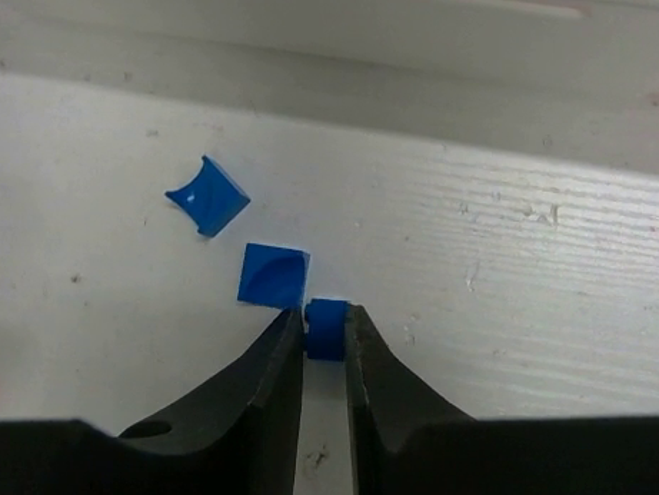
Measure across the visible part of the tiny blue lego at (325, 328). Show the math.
Physical size ≈ 1.6 cm
Edge pixels: (322, 360), (328, 299)
Size in the image = √((328 − 322)² + (360 − 299)²) = 61 px
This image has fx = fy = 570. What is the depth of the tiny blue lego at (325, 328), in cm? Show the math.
Depth = focal length × physical size / size in the image = 570 × 1.6 / 61 = 15.0 cm
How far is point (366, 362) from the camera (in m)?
0.10
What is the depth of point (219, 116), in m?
0.17
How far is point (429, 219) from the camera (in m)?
0.15
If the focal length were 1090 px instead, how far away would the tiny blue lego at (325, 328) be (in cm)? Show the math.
Depth = focal length × physical size / size in the image = 1090 × 1.6 / 61 = 28.6 cm
